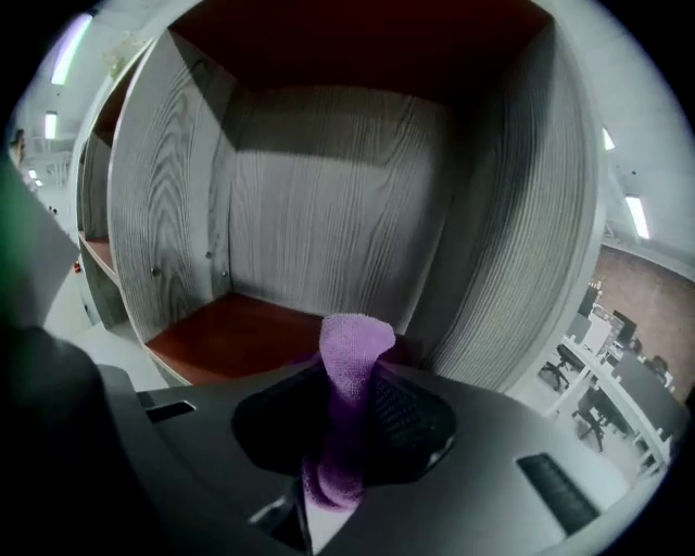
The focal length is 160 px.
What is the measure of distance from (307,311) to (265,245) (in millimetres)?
98

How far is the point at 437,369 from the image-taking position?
0.341ft

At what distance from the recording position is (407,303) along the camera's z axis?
184mm

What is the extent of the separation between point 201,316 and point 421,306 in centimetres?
23.9

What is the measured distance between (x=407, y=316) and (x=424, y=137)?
19.3 cm

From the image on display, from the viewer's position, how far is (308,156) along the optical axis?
5.59 inches

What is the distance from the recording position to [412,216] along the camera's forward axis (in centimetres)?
15.1

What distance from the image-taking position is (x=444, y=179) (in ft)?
0.433

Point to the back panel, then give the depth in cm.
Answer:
(326, 206), 15.9 cm

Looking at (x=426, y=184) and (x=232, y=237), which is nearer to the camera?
(x=426, y=184)

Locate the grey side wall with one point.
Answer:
[510,218]

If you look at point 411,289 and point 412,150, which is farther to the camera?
point 411,289

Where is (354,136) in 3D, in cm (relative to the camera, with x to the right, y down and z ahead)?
(0.6, -13.9, 13.0)

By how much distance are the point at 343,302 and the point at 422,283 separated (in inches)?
3.69

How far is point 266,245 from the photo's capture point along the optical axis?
182 mm

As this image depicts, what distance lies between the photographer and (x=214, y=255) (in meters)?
0.162

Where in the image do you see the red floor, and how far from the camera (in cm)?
[235, 331], 14.3 cm

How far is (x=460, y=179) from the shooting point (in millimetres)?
118

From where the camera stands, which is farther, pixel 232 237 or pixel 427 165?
pixel 232 237

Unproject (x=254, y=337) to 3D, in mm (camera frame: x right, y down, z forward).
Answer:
(-93, 58, 145)
